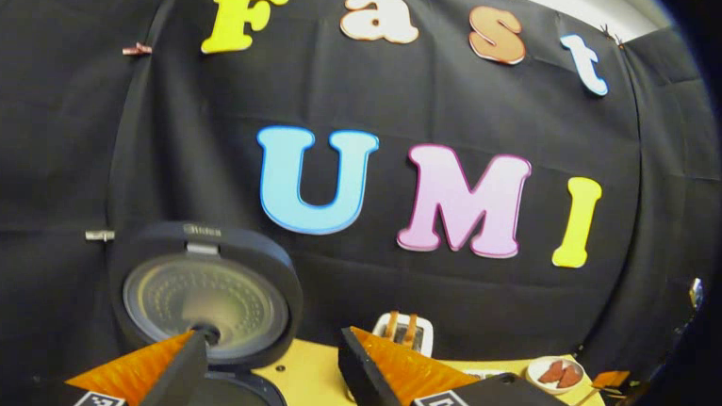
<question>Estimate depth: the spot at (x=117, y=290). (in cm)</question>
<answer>25.4 centimetres</answer>
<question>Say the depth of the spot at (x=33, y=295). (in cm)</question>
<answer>40.6 centimetres</answer>
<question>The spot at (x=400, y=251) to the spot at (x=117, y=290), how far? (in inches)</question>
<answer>24.6 inches</answer>
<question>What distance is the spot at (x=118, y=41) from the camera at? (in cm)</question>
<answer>63.5 centimetres</answer>
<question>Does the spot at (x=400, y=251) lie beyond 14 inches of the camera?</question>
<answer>Yes</answer>
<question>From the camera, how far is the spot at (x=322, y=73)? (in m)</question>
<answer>0.787 metres</answer>
